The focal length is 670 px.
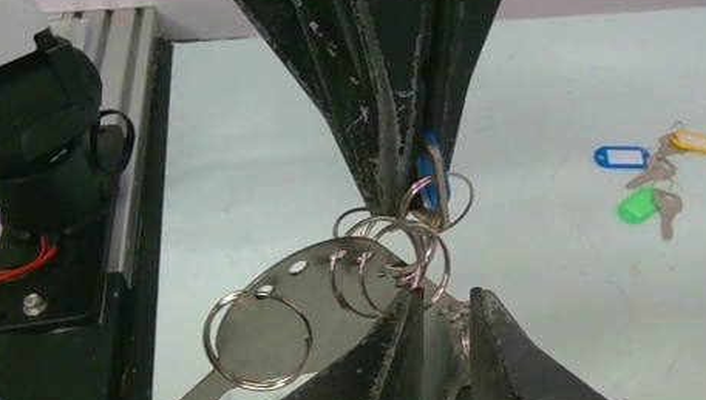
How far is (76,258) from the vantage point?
0.475 metres

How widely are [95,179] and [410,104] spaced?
40.3 centimetres

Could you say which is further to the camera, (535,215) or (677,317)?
(535,215)

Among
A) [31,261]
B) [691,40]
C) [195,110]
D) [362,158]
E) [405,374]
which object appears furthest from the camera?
[691,40]

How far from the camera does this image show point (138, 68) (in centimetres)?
65.6

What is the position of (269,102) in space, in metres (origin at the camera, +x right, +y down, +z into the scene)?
(-0.072, -0.087, 0.618)

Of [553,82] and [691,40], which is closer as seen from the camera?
[553,82]

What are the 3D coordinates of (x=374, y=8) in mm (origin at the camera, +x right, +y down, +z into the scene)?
(4, -32, 114)

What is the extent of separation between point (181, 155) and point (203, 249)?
0.364 feet

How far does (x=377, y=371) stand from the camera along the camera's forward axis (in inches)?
3.72

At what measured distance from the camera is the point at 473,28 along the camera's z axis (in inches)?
5.04

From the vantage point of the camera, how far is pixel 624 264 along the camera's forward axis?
460 mm

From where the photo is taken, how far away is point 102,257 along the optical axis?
476mm

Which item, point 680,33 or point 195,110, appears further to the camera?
point 680,33

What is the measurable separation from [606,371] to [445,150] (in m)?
0.312

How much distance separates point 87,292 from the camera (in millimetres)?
455

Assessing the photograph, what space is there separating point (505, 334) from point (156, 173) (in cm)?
48.3

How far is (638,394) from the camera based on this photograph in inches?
15.21

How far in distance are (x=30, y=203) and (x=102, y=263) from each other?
0.189 feet

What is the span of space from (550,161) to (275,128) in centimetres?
23.7

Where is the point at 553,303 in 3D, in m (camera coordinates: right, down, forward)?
(0.138, 0.071, 0.439)

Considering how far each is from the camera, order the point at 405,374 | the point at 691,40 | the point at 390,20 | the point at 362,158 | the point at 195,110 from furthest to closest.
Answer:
the point at 691,40
the point at 195,110
the point at 362,158
the point at 390,20
the point at 405,374

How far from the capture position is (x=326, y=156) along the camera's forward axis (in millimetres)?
560
